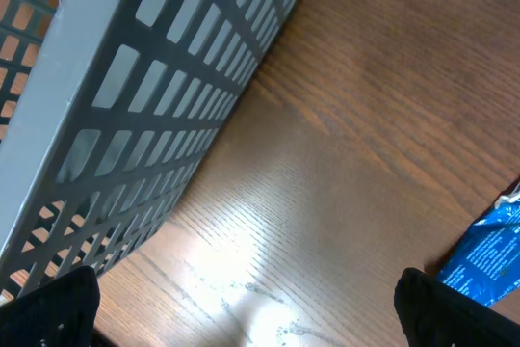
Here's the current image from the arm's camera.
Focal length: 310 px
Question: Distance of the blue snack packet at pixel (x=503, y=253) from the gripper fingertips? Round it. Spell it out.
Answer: twenty-nine centimetres

